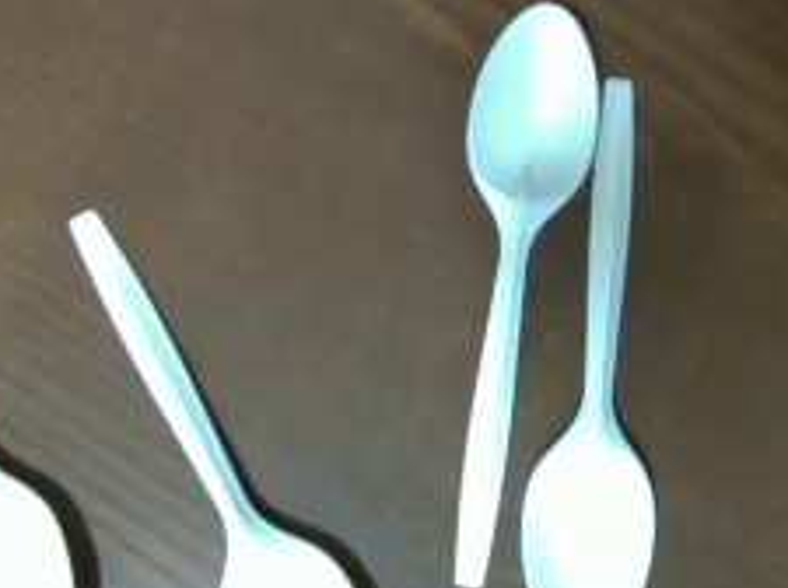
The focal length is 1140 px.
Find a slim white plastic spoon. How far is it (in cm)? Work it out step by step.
Location: (530, 138)
Endpoints: (466, 587), (549, 5)
Size in the image = sqrt((549 - 466)**2 + (587 - 5)**2) = 588 px
Physical size ~ 16.9 cm
Distance = focal length * physical size / size in the image = 1140 * 16.9 / 588 = 32.8 cm
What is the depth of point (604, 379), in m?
0.333
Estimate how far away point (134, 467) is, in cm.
32.3
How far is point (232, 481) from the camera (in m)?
0.322
